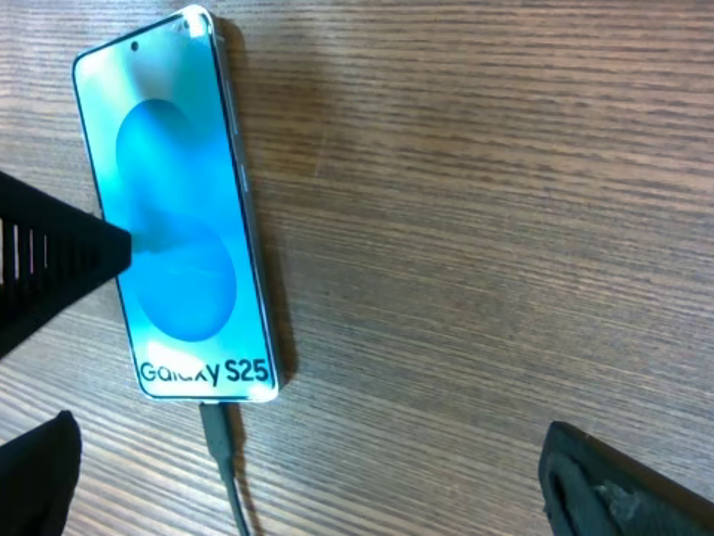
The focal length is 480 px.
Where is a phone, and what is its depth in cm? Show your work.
Pixel: (152, 79)
Edges: (142, 28), (209, 397)
Span in the image = sqrt((209 - 142)**2 + (397 - 28)**2) = 375 px
Real span ~ 14.3 cm
Depth = focal length * real span / span in the image = 480 * 14.3 / 375 = 18.3 cm
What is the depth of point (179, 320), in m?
0.193
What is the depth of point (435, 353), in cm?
16.8
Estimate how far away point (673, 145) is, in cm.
13.4
